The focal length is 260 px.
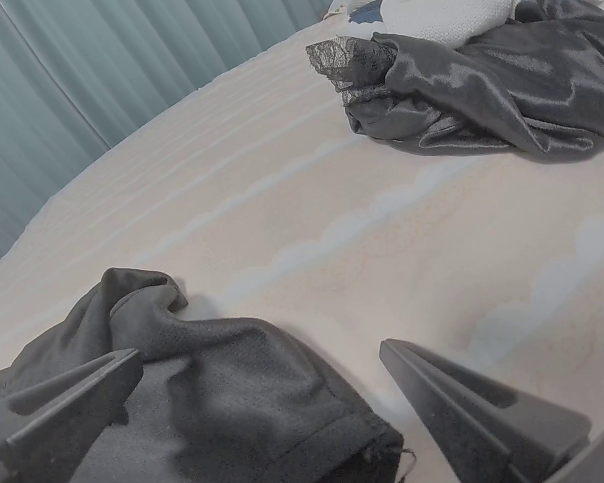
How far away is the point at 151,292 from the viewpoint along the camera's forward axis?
0.115 metres

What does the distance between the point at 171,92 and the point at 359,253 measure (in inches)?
55.98

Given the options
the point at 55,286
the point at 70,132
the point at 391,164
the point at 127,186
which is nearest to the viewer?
the point at 391,164

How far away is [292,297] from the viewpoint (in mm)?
117

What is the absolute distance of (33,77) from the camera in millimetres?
741

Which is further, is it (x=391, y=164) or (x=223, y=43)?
(x=223, y=43)

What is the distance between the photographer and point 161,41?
36.33 inches

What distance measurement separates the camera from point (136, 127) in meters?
1.151

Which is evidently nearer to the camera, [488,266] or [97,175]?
[488,266]

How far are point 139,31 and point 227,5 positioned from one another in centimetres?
44.7

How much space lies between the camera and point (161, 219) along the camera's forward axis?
215 millimetres

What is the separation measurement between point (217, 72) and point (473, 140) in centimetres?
137.3

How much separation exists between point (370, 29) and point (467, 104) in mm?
122

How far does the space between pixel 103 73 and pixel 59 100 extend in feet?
0.991

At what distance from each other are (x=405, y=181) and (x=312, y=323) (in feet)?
0.289

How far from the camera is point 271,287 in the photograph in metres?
0.124

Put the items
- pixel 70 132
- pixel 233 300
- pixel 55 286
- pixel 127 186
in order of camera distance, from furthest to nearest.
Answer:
pixel 70 132 > pixel 127 186 > pixel 55 286 > pixel 233 300

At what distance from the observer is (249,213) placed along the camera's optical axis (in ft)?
0.556

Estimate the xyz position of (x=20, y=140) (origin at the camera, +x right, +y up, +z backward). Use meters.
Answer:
(-1.616, 0.574, -0.899)

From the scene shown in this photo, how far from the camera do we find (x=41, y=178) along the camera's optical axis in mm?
1089

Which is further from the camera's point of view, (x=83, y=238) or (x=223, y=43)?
(x=223, y=43)

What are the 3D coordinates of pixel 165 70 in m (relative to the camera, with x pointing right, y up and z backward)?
(-0.654, 0.857, -1.023)

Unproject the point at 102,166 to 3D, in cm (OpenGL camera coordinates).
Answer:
(-62.8, 23.4, -65.7)
